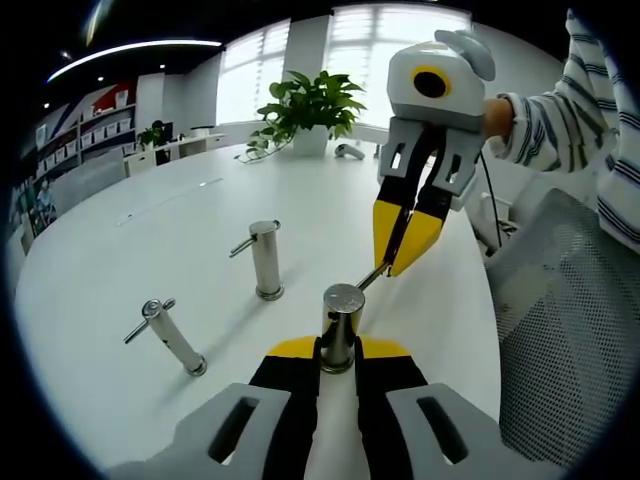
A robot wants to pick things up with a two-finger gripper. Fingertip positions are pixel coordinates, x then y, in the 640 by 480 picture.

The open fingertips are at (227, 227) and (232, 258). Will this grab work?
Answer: No

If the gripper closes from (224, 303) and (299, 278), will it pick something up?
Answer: No

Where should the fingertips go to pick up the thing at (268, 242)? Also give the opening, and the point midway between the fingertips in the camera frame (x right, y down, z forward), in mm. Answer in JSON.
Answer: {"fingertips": [[224, 280], [288, 255]], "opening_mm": 56, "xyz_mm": [-58, 17, 153]}

